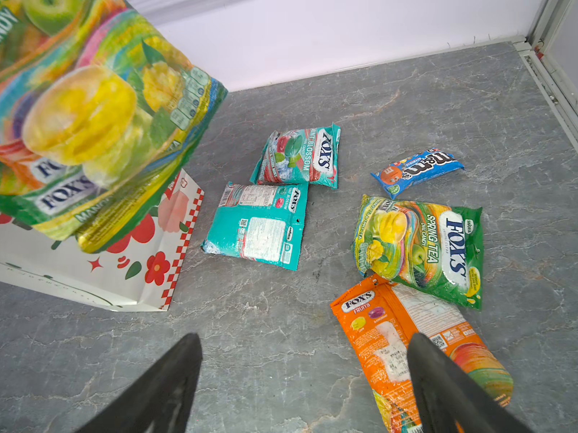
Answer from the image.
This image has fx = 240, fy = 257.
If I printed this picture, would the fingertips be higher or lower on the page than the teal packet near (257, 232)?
Lower.
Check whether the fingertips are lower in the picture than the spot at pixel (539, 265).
Yes.
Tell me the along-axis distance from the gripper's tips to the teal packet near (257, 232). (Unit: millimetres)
255 mm.
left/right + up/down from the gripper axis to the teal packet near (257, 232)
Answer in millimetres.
Left 67 mm, down 110 mm.
